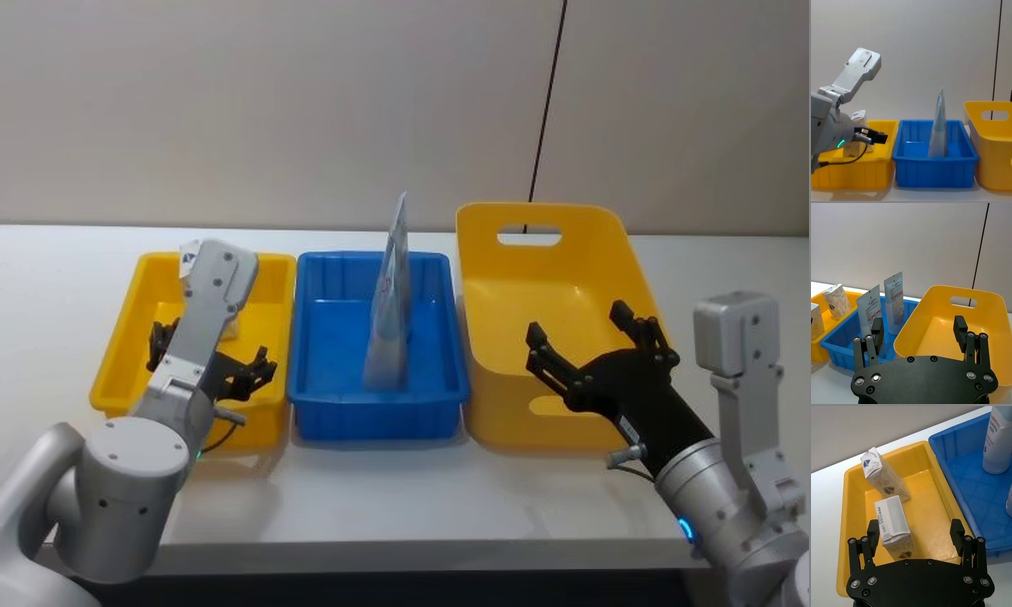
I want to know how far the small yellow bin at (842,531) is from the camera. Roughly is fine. 26 cm
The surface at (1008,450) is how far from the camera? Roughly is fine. 27 cm
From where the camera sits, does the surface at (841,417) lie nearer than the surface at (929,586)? No
